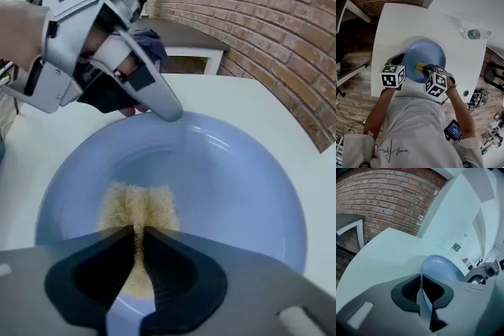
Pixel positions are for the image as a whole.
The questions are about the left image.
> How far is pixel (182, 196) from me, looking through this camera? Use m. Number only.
0.151
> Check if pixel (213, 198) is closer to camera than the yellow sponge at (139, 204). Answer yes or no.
no
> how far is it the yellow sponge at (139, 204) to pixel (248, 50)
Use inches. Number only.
30.2
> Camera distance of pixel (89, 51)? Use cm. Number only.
7.5
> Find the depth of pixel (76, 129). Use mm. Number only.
175
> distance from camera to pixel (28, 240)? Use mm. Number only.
101
